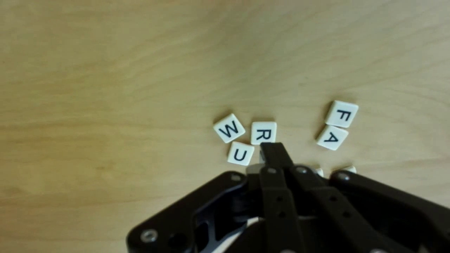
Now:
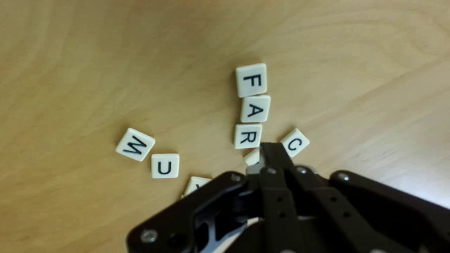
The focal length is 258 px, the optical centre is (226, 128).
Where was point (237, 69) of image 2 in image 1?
[335, 101]
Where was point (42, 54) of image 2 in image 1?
[207, 36]
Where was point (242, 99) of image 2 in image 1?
[324, 125]
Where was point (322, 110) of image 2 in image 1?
[379, 159]
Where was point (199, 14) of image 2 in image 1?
[330, 50]
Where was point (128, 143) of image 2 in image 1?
[225, 125]
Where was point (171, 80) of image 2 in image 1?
[282, 90]
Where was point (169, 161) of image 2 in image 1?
[245, 150]
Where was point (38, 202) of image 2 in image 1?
[130, 143]
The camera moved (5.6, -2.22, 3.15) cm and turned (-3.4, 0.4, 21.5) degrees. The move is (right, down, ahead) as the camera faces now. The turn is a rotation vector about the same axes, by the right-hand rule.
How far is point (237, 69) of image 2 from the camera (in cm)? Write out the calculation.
Match in image 1: (335, 101)
Lens distortion: small
Corrected for the turn = (335, 101) rotated by (3.4, -0.4, -21.5) degrees = (314, 48)
Disparity in x = 314 - 237 = 77 px
Pixels from centre = 314 - 226 = 88 px
Depth = (focal length × move right - pixels from centre × move ahead) / disparity = (258 × 5.6 - 88 × 3.15) / 77 = (1444.8 - 277.2) / 77 = 1167.6 / 77 = 15.2 cm
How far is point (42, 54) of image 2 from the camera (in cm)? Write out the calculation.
Match in image 1: (207, 36)
Lens distortion: small
Corrected for the turn = (207, 36) rotated by (3.4, -0.4, -21.5) degrees = (169, 33)
Disparity in x = 169 - 42 = 127 px
Pixels from centre = 169 - 226 = -57 px
Depth = (focal length × move right - pixels from centre × move ahead) / disparity = (258 × 5.6 - (-57) × 3.15) / 127 = (1444.8 - (-179.55)) / 127 = 1624.35 / 127 = 12.8 cm
